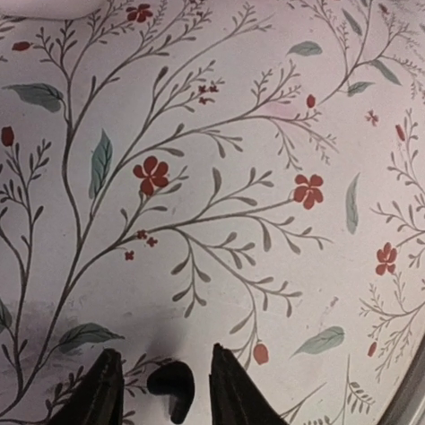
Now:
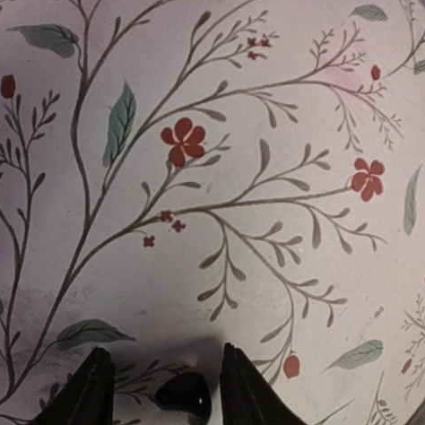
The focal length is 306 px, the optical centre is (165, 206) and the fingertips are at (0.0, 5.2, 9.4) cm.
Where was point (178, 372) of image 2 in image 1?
[162, 364]
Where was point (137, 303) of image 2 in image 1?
[123, 307]
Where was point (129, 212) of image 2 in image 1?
[112, 233]
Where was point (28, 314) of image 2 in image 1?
[33, 323]
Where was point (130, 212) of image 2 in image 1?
[113, 233]
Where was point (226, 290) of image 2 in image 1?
[195, 290]
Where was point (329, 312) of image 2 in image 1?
[287, 304]
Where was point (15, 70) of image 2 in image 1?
[12, 122]
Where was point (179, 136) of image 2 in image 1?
[148, 171]
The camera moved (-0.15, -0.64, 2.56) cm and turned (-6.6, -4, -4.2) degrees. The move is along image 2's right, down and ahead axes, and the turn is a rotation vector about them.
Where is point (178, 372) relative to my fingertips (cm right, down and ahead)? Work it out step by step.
Same point in image 1: (162, 364)
Lens distortion: large, but it has little effect on this depth
Without the rotation = (162, 364) rotated by (6.6, 4, 4.2) degrees = (173, 322)
Shift in y = 322 - 372 = -50 px
Pixels from centre = 322 - 206 = 116 px
Depth = (focal length × move down - pixels from centre × move ahead) / shift = (306 × (-0.64) - 116 × 2.56) / (-50) = (-195.84 - 296.96) / (-50) = -492.8 / (-50) = 9.9 cm
Right of the camera ≈ 0.5 cm
Down from the camera ≈ 5.9 cm
Offset = (right, down, depth) - fingertips = (0.5, 5.9, 9.9) - (0.0, 5.2, 9.4) = (0.5, 0.7, 0.5) cm
Would the fingertips close on that exact spot? yes
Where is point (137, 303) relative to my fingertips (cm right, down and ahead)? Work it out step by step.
Same point in image 1: (123, 307)
Lens distortion: small
Without the rotation = (123, 307) rotated by (6.6, 4, 4.2) degrees = (140, 266)
Shift in y = 266 - 303 = -37 px
Pixels from centre = 266 - 206 = 60 px
Depth = (focal length × move down - pixels from centre × move ahead) / shift = (306 × (-0.64) - 60 × 2.56) / (-37) = (-195.84 - 153.6) / (-37) = -349.44 / (-37) = 9.4 cm
Right of the camera = (x - centre x) × depth / focal length = (137 - 165) × 9.4 / 306 = -0.9 cm
Down from the camera = (y - centre y) × depth / focal length = (303 - 206) × 9.4 / 306 = 3.0 cm
Offset = (right, down, depth) - fingertips = (-0.9, 3.0, 9.4) - (0.0, 5.2, 9.4) = (-0.9, -2.2, 0.0) cm
Would the fingertips close on that exact spot? no
